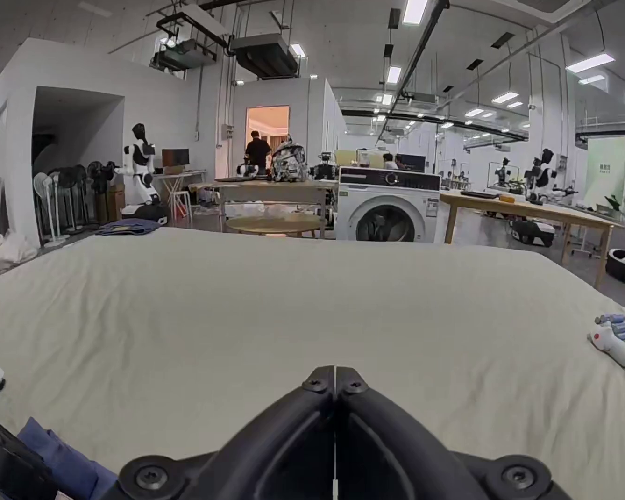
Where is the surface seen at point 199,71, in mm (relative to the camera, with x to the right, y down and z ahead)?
(-2816, -4290, 5169)

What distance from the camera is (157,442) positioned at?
0.22 m

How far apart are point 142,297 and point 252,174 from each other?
344.0cm

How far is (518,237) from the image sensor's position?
3.38 meters

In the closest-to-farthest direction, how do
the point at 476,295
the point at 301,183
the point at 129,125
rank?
the point at 476,295 < the point at 301,183 < the point at 129,125

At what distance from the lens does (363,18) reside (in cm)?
529.1

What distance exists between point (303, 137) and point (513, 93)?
5.82 m

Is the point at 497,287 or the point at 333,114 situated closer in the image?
the point at 497,287

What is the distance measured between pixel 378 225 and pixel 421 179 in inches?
14.45

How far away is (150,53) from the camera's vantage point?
424.6 cm

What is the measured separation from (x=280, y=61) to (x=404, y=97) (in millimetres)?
4447

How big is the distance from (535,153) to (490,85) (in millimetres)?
3191

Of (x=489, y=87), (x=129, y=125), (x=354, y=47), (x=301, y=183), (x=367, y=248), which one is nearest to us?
(x=367, y=248)

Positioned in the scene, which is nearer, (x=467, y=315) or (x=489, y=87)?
(x=467, y=315)

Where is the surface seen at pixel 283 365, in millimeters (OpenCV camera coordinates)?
(-45, 170, 368)

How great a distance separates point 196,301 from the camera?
1.745 feet

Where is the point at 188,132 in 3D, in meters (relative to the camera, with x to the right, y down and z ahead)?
(-3.055, -2.824, 5.629)

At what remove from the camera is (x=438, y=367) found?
0.35 metres

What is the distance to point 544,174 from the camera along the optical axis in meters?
2.88

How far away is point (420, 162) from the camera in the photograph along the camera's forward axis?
716.4 centimetres

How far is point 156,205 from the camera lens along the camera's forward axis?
3.43 metres

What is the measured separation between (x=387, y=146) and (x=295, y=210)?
674.6 cm

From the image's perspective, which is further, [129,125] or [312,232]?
[129,125]
